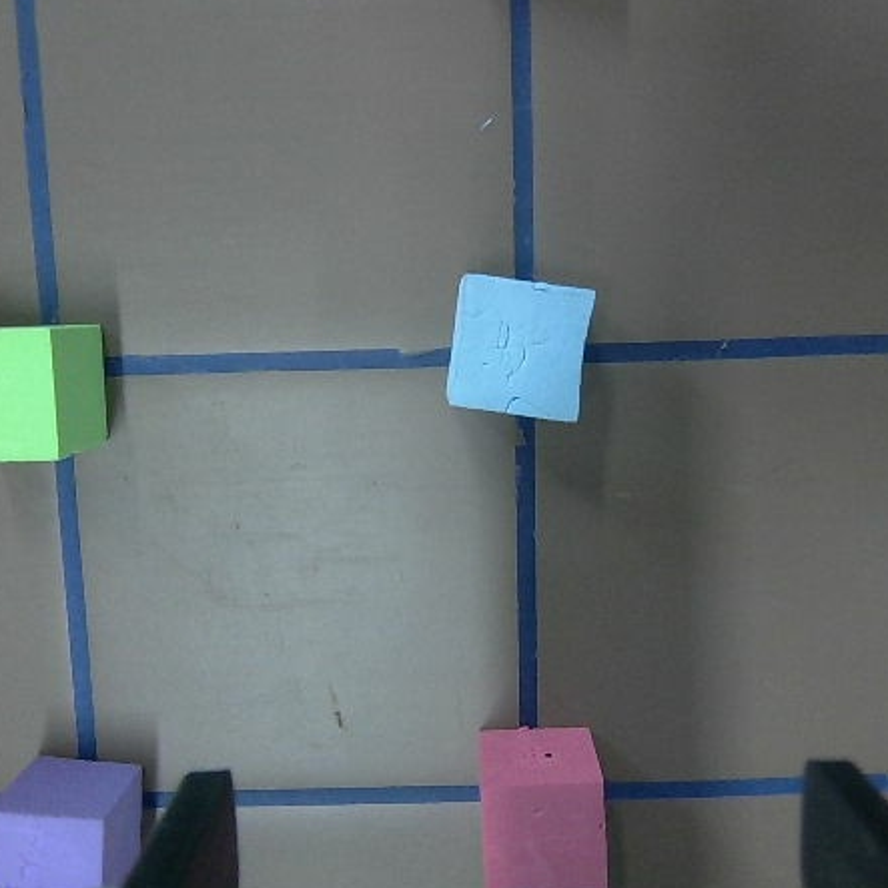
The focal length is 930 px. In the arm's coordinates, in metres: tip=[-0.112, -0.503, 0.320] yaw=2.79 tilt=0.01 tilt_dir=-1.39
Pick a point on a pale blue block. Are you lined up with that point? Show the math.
Pale blue block: at (518, 329)
Going straight down, the gripper lands at: (473, 499)
Gap right in the image ≈ 0.020 m
Gap up in the image ≈ 0.086 m
Image right, in the arm's axes = (cos(yaw), sin(yaw)) = (cos(2.79), sin(2.79)) = (-0.939, 0.344)
Image up, in the arm's axes = (-sin(yaw), cos(yaw)) = (-0.344, -0.939)
Move = gap right · image right + gap up · image up = 0.020 · (-0.939, 0.344) + 0.086 · (-0.344, -0.939) = (-0.048, -0.074) m
New position = tip + move = (-0.112, -0.503) + (-0.048, -0.074) = (-0.160, -0.577) m
Distance to move = √((-0.048)² + (-0.074)²) = 0.088 m
Lined up (within 0.02 m)? 0.088 ≥ 0.02, so no
